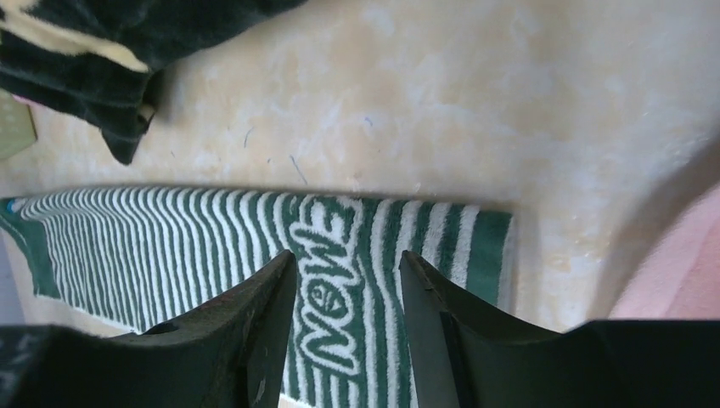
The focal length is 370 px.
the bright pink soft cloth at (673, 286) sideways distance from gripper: 12.2 cm right.
